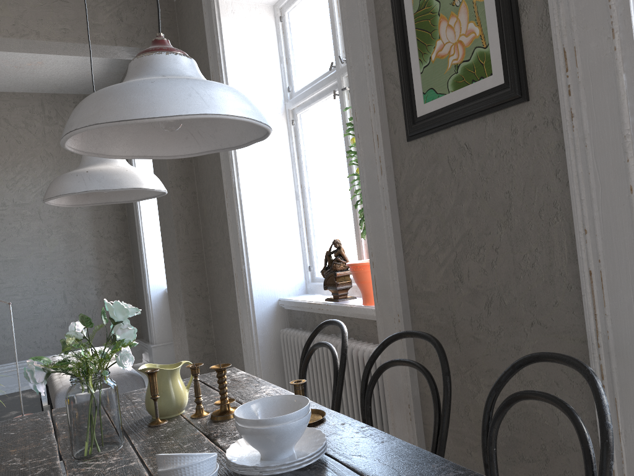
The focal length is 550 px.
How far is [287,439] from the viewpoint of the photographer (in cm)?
123

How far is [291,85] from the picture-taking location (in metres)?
3.48

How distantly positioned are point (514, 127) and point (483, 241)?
0.35 m

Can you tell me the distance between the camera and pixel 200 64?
376 cm

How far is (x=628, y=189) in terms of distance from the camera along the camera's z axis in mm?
1216

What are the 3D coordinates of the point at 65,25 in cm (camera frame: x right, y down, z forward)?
(-187, -145, 374)

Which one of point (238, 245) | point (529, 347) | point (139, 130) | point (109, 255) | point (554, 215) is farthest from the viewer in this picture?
point (109, 255)

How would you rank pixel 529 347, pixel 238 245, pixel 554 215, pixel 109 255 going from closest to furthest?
1. pixel 554 215
2. pixel 529 347
3. pixel 238 245
4. pixel 109 255

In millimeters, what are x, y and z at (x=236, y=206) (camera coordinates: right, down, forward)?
(-641, -196, 3366)

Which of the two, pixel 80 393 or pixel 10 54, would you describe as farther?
pixel 10 54

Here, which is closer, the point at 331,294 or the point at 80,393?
the point at 80,393

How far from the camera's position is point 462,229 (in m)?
1.72

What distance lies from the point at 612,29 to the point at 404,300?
1.10 m

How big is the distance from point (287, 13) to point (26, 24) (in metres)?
1.74

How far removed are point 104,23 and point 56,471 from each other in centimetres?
337

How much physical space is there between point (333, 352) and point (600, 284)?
105 cm

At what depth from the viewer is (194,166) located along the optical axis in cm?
412

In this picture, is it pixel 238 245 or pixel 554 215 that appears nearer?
pixel 554 215

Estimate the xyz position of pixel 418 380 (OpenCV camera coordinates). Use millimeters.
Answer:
(282, 520, 1996)

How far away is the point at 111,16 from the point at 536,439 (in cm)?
384

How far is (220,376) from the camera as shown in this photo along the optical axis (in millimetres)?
1692

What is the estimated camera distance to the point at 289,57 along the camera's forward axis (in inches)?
137

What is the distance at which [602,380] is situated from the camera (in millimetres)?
1316
